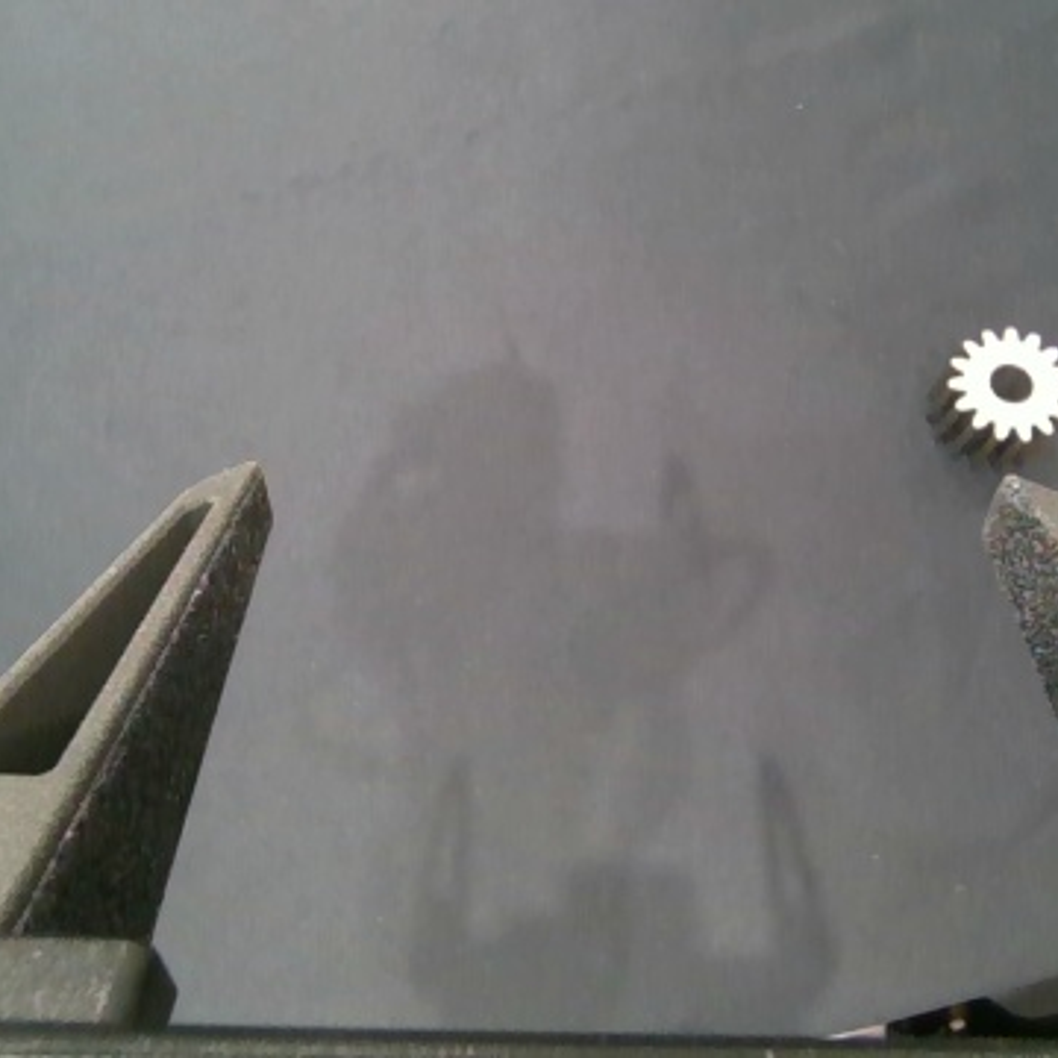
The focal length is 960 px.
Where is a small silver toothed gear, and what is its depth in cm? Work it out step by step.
Pixel: (1003, 395)
Opposite edges: (950, 362), (1053, 431)
Span in pixels = √((1053 - 950)² + (431 - 362)²) = 124 px
Actual span ≈ 4.1 cm
Depth = focal length · actual span / span in pixels = 960 · 4.1 / 124 = 31.7 cm
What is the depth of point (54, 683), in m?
0.086
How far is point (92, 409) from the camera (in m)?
0.364
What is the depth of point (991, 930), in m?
0.300
